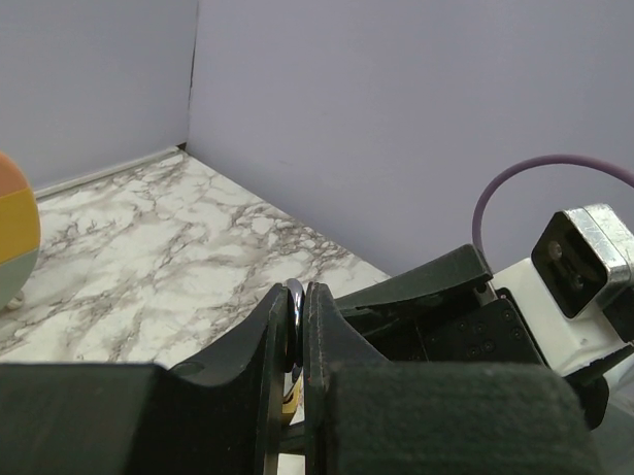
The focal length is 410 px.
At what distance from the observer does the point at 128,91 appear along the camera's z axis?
0.743m

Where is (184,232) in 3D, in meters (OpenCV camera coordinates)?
(-0.229, -0.009, 0.696)

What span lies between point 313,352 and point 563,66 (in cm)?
62.0

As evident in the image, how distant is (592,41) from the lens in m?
0.515

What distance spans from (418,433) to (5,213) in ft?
1.646

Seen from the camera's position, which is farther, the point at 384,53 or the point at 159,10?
the point at 159,10

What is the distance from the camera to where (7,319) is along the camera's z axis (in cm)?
48.5

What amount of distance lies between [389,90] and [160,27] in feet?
1.410

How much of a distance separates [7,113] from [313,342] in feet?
2.295

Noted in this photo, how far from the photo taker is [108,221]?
0.665 meters

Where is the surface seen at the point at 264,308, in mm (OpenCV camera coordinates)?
(-15, 20, 116)

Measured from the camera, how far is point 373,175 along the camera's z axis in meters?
0.747

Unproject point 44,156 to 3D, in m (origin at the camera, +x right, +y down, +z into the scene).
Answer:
(-0.451, -0.135, 0.666)

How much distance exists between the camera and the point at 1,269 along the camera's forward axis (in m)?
0.435

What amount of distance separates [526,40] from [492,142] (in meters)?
0.144

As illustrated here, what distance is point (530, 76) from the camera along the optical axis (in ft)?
1.849

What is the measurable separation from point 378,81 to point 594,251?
571 mm

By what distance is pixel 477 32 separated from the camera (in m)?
0.574

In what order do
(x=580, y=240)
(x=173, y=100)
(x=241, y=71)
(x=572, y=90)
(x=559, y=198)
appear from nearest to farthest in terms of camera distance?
(x=580, y=240) < (x=572, y=90) < (x=559, y=198) < (x=241, y=71) < (x=173, y=100)

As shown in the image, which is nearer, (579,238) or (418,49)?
(579,238)

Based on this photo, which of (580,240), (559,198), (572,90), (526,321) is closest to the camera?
(580,240)

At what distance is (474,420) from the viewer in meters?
0.030
